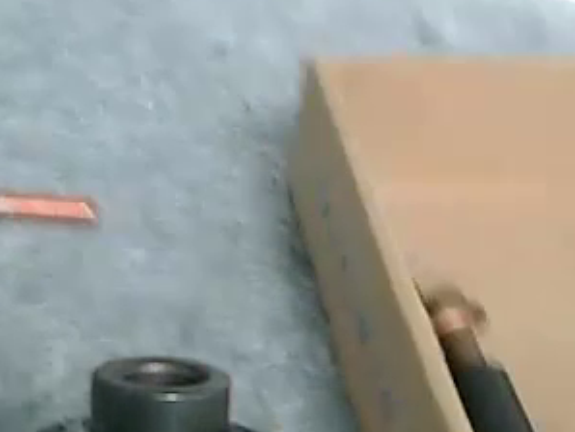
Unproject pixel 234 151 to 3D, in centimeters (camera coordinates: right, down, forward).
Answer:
(-2.0, -2.4, 32.5)

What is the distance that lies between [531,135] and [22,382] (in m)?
0.199

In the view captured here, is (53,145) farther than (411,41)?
No

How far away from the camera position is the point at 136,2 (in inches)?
15.50

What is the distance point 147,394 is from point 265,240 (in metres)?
0.187

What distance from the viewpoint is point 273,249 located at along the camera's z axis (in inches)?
11.38

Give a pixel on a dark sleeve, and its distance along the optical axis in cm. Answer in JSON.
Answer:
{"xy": [155, 405], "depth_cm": 10.5}

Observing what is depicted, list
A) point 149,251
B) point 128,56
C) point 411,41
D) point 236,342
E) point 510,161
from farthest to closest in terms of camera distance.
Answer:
point 411,41 → point 128,56 → point 510,161 → point 149,251 → point 236,342

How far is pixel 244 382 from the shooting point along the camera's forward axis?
24.5 centimetres

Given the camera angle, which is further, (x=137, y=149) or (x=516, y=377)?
(x=137, y=149)

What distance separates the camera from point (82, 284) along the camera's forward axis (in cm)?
26.4

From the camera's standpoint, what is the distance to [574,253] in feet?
1.012

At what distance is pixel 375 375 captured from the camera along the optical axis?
0.227 meters

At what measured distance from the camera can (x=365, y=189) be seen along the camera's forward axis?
235 millimetres

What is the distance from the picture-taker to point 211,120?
33.8 cm

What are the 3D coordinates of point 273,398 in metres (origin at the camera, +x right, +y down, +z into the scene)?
(-0.004, 0.052, 0.244)

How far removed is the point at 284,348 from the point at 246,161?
8.8 cm

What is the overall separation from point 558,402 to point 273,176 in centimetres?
12.3
